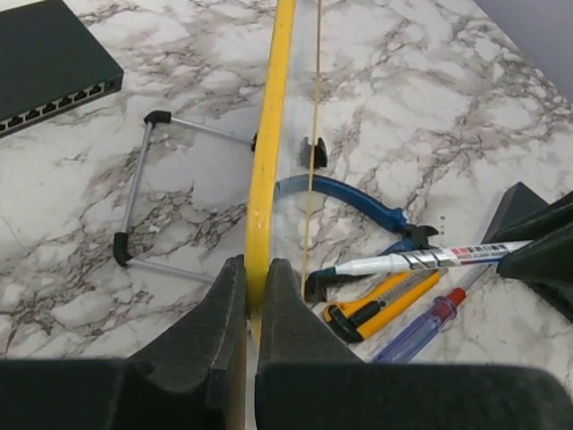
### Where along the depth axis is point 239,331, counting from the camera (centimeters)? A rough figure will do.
Approx. 10cm

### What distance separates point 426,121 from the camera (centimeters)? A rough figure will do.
Approx. 61cm

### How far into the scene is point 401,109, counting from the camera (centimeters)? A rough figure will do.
Approx. 60cm

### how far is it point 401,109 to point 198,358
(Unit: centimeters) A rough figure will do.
Approx. 56cm

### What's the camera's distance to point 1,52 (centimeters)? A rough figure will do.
Approx. 42cm

